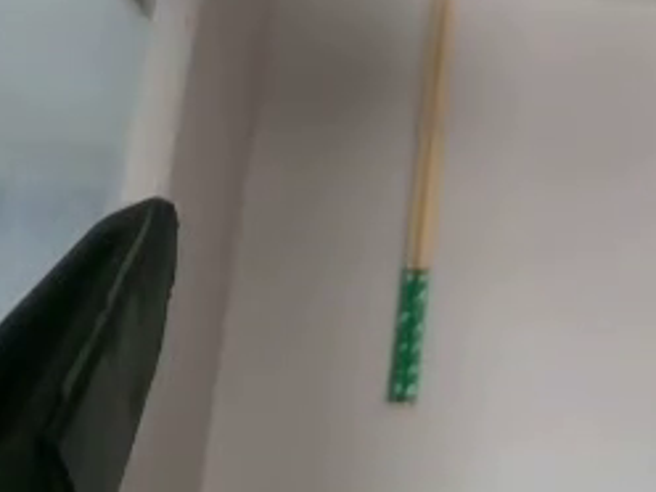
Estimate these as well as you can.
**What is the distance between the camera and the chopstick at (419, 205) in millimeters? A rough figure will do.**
About 452 mm.

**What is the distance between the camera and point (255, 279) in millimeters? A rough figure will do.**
About 459 mm.

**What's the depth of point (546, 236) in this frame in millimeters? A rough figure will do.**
About 441 mm.

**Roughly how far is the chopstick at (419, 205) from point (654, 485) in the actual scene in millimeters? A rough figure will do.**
About 186 mm.

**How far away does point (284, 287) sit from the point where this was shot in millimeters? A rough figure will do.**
About 456 mm.

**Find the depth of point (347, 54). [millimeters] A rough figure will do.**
About 467 mm.

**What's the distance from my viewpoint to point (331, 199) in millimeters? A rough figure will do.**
About 460 mm.

